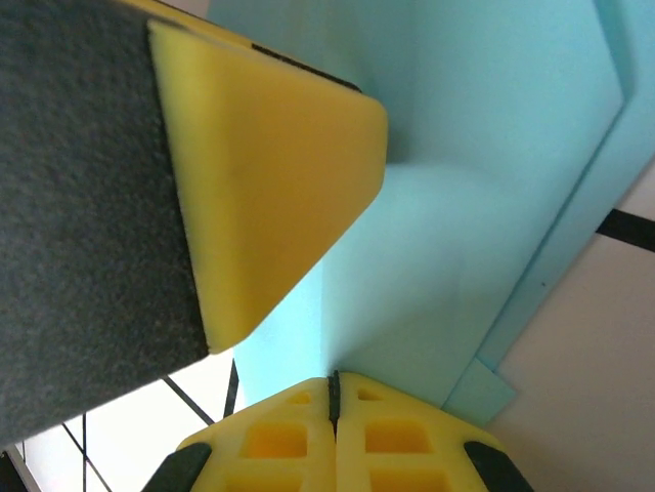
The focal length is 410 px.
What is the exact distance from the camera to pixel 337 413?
72mm

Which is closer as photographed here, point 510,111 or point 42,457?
point 510,111

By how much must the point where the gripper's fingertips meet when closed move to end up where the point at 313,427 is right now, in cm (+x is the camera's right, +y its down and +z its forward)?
(-0.4, -0.4, -2.5)

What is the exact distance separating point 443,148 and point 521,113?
0.013 m

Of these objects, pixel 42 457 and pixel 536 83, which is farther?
pixel 42 457

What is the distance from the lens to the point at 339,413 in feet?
0.236

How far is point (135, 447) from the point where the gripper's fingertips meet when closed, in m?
0.127

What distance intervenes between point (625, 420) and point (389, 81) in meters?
0.068

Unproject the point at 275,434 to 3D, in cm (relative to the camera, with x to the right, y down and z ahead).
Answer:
(-0.9, 3.2, 7.1)

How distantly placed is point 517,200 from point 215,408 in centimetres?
11.0

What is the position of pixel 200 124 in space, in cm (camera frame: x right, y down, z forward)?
(-1.1, -1.1, 3.5)

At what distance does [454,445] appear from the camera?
0.062m

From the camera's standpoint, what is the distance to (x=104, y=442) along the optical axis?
194 millimetres

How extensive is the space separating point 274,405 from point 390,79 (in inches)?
2.53

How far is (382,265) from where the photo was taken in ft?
0.271

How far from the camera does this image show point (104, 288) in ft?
0.125

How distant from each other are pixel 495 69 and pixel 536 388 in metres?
0.053

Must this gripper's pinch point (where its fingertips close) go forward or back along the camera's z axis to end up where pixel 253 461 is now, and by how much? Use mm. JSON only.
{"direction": "back", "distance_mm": 34}

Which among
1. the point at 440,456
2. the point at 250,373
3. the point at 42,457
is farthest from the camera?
the point at 42,457

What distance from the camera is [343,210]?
61 mm

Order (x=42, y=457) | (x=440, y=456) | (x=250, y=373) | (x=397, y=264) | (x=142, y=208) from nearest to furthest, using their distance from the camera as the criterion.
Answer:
(x=142, y=208) → (x=440, y=456) → (x=397, y=264) → (x=250, y=373) → (x=42, y=457)

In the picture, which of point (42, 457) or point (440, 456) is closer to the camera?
point (440, 456)

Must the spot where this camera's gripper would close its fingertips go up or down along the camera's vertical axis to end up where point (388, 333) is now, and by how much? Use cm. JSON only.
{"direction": "up", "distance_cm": 1.7}

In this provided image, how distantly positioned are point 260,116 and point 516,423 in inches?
2.65

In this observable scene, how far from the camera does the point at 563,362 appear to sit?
0.065 meters

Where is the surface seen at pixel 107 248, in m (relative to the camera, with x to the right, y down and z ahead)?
(-0.020, 0.000, 0.037)

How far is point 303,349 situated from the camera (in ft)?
0.329
